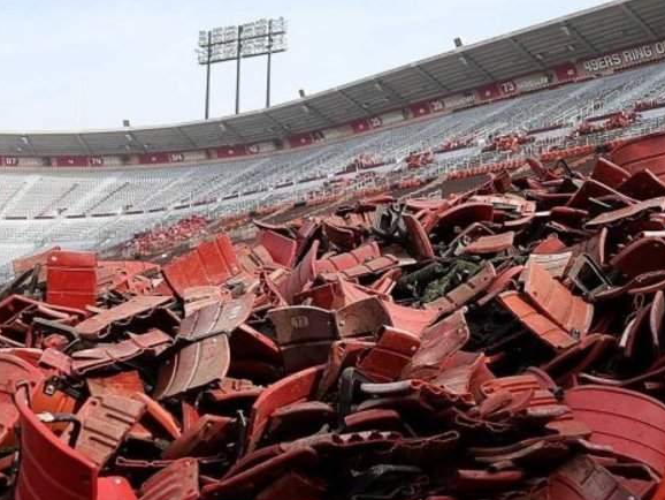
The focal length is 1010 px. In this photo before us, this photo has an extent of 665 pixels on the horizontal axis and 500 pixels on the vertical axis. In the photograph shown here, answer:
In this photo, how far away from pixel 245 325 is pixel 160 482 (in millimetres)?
2136

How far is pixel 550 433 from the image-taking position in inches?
217

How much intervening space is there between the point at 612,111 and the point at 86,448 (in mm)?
31276

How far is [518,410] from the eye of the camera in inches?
214

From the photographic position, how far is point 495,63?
4372cm

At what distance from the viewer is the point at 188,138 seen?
183 feet

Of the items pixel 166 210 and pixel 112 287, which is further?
pixel 166 210

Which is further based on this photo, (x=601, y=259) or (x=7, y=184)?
(x=7, y=184)

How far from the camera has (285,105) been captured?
169 ft

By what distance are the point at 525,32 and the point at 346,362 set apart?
123ft

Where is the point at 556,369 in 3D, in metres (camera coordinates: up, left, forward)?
(-0.86, -1.62, 7.17)

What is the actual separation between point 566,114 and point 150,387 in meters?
31.7

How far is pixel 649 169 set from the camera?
10.8m

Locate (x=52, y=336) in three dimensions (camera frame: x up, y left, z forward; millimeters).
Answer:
(-769, 2448, 8983)

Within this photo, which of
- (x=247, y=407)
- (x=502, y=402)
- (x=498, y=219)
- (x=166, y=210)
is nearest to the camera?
(x=502, y=402)

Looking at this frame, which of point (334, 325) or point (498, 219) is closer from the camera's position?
point (334, 325)

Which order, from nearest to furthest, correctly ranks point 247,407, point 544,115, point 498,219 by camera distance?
point 247,407 < point 498,219 < point 544,115

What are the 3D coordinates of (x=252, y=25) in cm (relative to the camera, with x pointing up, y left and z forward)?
(1438, 509, 6665)

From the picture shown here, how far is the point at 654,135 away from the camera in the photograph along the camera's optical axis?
429 inches

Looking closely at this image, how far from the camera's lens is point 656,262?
7.98 metres

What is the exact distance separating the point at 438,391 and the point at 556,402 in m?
0.81

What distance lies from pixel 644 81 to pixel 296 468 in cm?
3414

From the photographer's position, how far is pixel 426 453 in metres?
5.31
